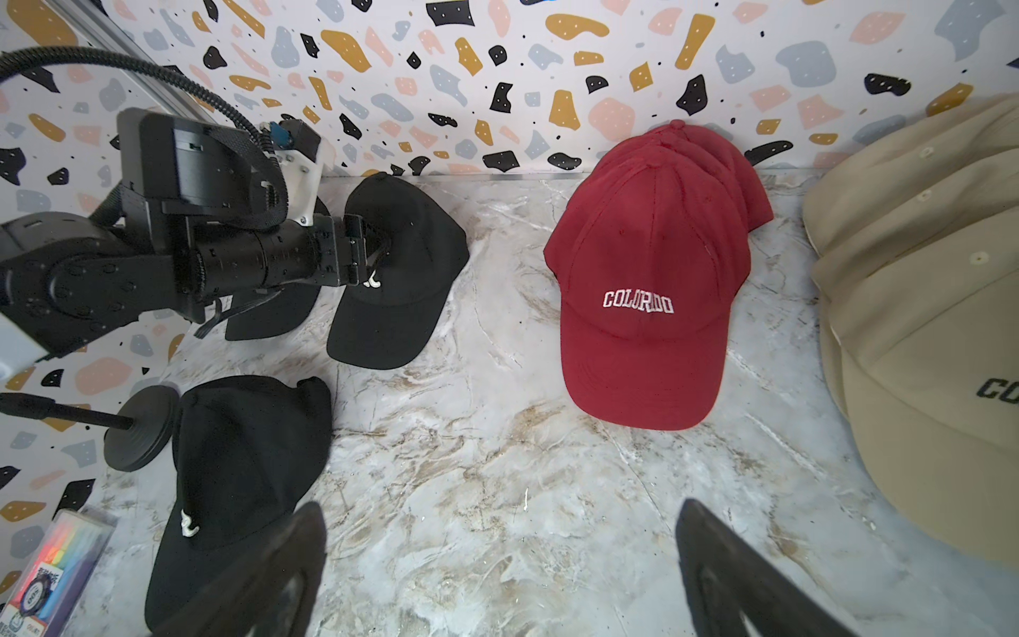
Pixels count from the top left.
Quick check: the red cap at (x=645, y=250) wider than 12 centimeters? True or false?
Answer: True
